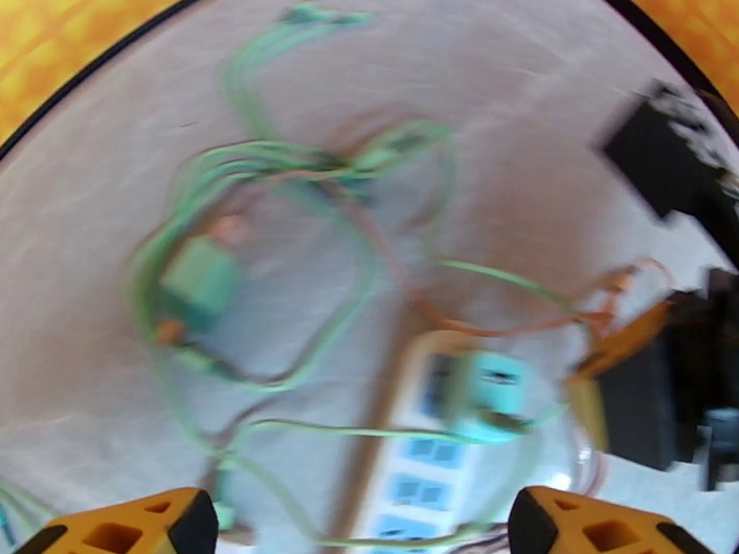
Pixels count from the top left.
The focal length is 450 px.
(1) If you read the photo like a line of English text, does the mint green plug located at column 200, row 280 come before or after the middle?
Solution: before
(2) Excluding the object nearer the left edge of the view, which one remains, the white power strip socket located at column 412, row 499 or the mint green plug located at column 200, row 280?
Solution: the white power strip socket
